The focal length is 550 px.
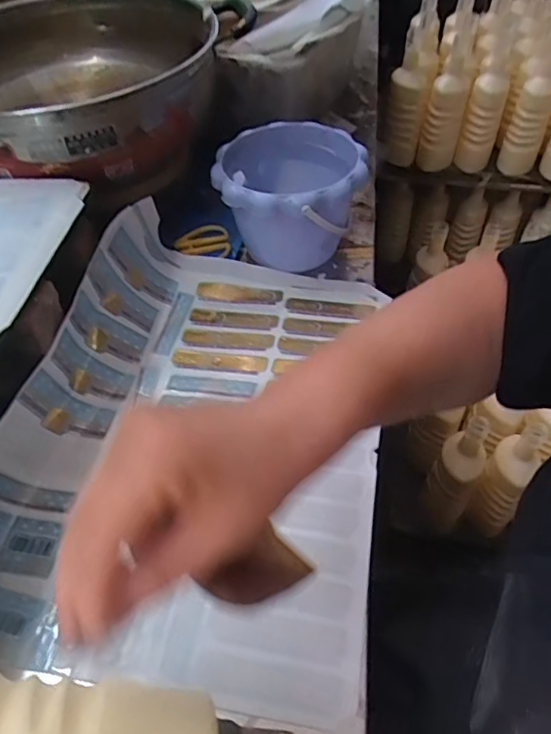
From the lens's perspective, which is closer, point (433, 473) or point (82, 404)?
point (82, 404)

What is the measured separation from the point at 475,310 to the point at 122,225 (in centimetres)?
35.2

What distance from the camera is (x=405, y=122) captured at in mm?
1187

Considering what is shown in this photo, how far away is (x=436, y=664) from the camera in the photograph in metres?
0.361

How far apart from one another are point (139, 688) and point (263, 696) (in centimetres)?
12.3

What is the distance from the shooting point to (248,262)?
0.623m

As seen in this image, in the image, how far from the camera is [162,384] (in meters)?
0.523

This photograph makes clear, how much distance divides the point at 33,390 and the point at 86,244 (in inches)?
5.74

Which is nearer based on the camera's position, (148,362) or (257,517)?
(257,517)

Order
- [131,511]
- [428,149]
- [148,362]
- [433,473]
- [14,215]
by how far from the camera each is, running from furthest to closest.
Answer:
[428,149] → [433,473] → [148,362] → [14,215] → [131,511]

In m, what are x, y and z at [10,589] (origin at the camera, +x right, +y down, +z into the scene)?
(-0.194, 0.163, 0.405)

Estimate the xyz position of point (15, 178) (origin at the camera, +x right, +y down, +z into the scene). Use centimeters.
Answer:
(-24.3, -17.7, 51.6)

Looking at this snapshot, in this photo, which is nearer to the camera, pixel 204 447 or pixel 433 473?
pixel 204 447

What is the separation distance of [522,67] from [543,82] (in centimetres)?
19.0

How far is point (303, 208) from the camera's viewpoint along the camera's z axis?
1.664 ft

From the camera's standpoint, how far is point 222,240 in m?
0.637

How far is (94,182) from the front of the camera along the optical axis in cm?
53.1

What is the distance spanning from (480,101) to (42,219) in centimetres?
96.7

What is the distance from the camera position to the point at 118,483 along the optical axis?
21.2 centimetres

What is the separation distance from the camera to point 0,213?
0.488 metres

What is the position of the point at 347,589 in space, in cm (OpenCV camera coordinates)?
(5.1, 15.9, 39.3)

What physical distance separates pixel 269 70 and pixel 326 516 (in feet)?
1.711

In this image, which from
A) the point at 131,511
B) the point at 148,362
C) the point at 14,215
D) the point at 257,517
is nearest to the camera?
the point at 131,511
